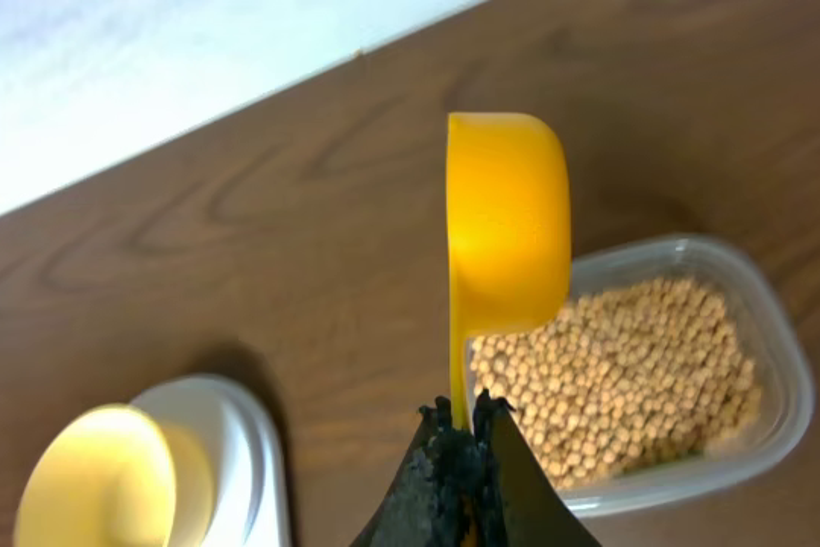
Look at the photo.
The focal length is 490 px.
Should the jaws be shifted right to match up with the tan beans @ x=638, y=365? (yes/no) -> yes
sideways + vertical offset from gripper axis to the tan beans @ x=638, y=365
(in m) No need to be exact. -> 0.10 to the right, 0.09 down
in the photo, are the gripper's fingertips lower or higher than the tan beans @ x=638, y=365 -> lower
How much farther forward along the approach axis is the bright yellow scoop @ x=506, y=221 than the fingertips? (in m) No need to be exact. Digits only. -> 0.02
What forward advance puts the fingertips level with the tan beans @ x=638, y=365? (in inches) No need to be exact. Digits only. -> 6
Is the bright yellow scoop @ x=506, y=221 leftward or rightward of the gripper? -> right
